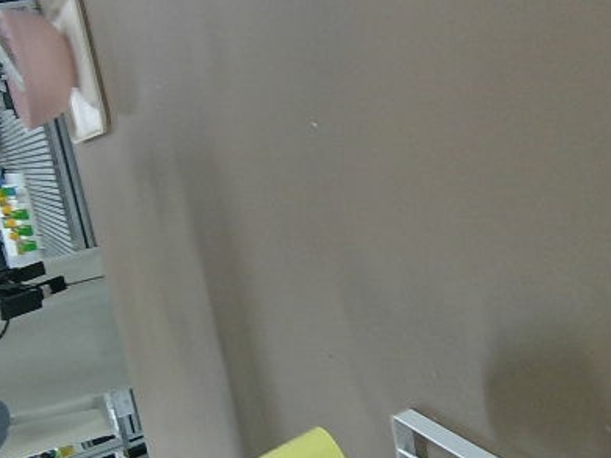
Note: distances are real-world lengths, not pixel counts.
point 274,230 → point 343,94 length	18.3 cm
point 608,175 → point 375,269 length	20.1 cm
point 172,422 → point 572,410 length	96.8 cm
